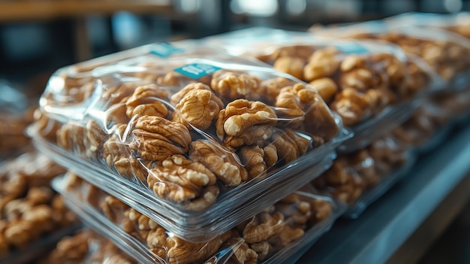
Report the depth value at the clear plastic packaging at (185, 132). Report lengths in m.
Around 0.314 m

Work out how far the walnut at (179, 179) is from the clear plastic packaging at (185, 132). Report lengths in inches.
Around 1.1 in

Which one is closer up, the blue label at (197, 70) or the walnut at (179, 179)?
The walnut

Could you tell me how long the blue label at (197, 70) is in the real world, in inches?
Around 1.1 in

